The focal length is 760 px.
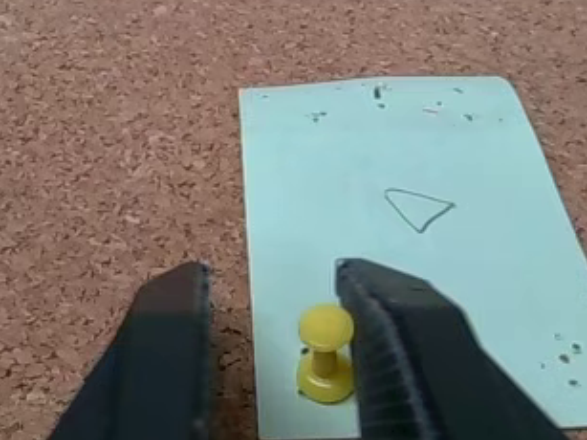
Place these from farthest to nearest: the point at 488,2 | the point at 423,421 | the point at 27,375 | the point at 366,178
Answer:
1. the point at 488,2
2. the point at 366,178
3. the point at 27,375
4. the point at 423,421

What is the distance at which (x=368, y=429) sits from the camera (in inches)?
3.60

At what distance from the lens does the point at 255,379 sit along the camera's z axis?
0.337ft

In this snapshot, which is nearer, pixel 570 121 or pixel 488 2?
pixel 570 121

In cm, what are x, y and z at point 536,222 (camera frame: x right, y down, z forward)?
(3.8, 0.0, 12.3)

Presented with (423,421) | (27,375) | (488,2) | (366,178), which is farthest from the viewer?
(488,2)

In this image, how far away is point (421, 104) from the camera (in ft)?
0.47

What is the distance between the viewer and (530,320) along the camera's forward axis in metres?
0.11

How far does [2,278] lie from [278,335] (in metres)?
0.04

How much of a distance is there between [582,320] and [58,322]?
7.5 cm

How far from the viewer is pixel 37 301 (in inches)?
4.35

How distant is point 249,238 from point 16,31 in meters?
0.08

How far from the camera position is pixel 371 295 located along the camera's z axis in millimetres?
91

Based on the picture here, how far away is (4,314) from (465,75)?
0.319ft

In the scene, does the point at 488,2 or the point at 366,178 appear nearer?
the point at 366,178

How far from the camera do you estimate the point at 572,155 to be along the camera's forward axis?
136mm

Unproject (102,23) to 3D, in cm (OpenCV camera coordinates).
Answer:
(-4.2, -4.4, 16.2)

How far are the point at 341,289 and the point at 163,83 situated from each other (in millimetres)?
66

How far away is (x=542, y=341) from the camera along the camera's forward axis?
10.8cm

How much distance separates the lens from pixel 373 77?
5.91 inches

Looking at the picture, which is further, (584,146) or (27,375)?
(584,146)

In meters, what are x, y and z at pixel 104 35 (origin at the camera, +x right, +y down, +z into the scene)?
(-0.041, -0.040, 0.160)

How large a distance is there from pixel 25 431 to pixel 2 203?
4.4cm
